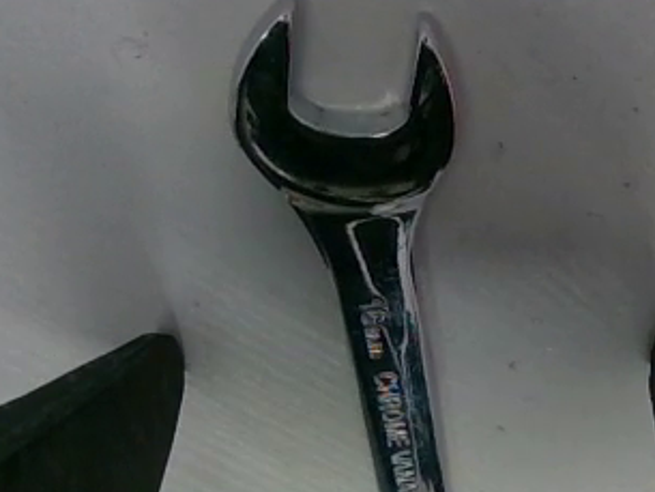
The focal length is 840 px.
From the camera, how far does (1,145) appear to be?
134mm

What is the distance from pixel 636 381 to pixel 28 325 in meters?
0.11

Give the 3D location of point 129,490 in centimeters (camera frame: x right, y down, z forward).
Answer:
(-2.9, 3.7, 13.0)

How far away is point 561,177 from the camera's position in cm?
12.8

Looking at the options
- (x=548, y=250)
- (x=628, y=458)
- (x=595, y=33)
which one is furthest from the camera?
(x=628, y=458)

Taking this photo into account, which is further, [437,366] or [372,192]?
[437,366]

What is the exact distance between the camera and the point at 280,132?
0.408 feet

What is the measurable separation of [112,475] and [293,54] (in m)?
0.07

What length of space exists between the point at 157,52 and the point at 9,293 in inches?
2.09

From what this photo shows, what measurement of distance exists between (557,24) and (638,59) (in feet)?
0.04

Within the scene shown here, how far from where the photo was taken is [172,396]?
0.489 feet

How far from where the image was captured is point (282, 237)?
139mm

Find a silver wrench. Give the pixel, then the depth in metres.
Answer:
(387, 372), 0.148 metres

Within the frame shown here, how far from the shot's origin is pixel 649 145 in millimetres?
123

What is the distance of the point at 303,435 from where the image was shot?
0.16 meters

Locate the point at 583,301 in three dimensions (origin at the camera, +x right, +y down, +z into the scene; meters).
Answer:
(0.044, 0.010, 0.140)

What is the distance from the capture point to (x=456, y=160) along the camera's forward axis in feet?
0.42

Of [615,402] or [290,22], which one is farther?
[615,402]
